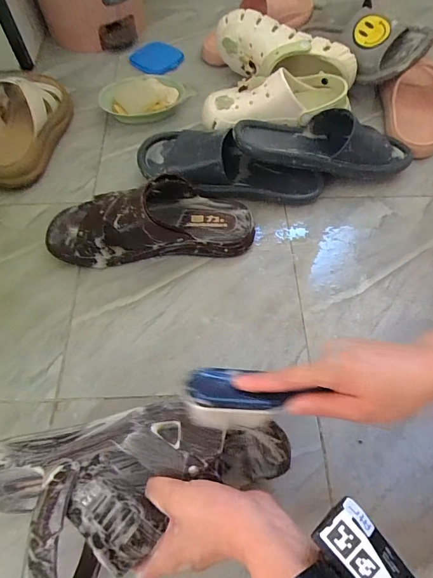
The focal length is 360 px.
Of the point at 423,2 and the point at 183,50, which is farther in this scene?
the point at 423,2

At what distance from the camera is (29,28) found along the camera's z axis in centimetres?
70.9

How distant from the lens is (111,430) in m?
0.31

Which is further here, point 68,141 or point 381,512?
point 68,141

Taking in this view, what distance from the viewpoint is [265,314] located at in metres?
0.47

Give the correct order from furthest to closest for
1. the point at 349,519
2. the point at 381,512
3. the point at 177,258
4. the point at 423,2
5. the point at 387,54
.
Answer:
the point at 423,2 → the point at 387,54 → the point at 177,258 → the point at 381,512 → the point at 349,519

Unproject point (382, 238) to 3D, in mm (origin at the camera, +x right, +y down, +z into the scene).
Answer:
(246, -75, 531)

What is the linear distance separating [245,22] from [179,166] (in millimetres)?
306

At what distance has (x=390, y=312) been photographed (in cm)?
47.3

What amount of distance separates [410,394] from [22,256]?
0.49 meters

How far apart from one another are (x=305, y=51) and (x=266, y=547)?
0.69m

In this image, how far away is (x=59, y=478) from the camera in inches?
11.14

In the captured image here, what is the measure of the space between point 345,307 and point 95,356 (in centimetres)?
32.6

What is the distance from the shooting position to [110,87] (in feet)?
2.09

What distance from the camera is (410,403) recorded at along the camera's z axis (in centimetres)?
26.6

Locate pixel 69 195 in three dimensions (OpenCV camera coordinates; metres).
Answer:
(-0.234, -0.148, 0.573)

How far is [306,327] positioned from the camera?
46.2 centimetres

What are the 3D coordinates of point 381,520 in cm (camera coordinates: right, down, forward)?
(16.4, 23.0, 35.7)

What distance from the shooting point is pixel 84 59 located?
0.74m

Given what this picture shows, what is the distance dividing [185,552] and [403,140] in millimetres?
653

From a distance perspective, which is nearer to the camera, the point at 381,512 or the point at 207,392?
the point at 207,392

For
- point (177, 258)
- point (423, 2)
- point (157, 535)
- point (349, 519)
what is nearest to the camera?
point (349, 519)

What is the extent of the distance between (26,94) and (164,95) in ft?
0.75
